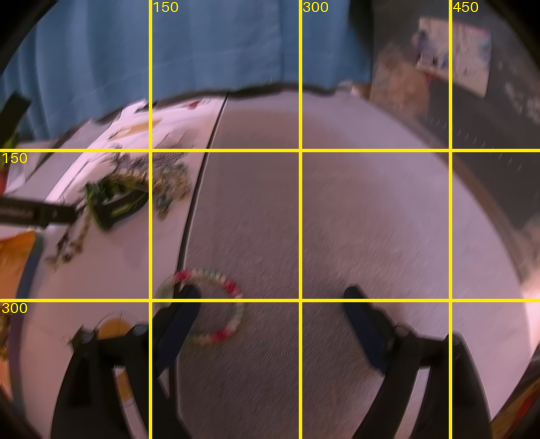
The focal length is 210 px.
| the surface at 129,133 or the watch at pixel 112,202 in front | The watch at pixel 112,202 |
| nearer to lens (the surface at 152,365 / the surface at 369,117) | The surface at 152,365 |
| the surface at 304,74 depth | 39 centimetres |
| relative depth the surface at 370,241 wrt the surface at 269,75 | -21 centimetres |
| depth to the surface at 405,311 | 11 centimetres |
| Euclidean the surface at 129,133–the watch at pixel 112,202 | 28 centimetres |
